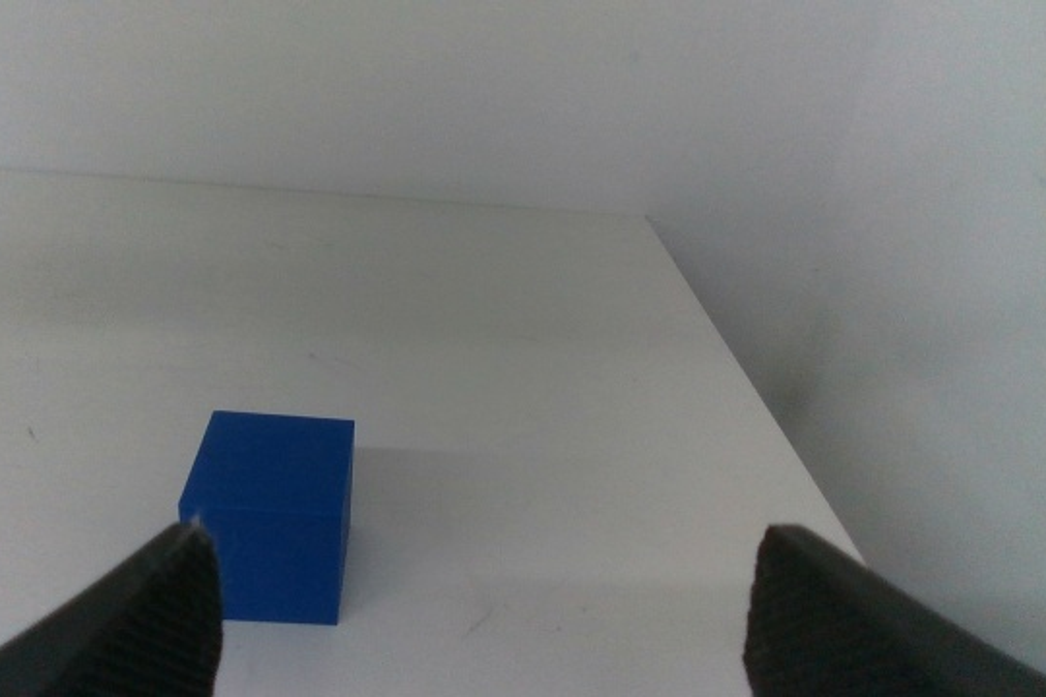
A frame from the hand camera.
- the small matte blue cube @ (270, 483) aperture needed (millimeters): 51
- the small matte blue cube @ (270, 483) camera depth (millimeters): 279
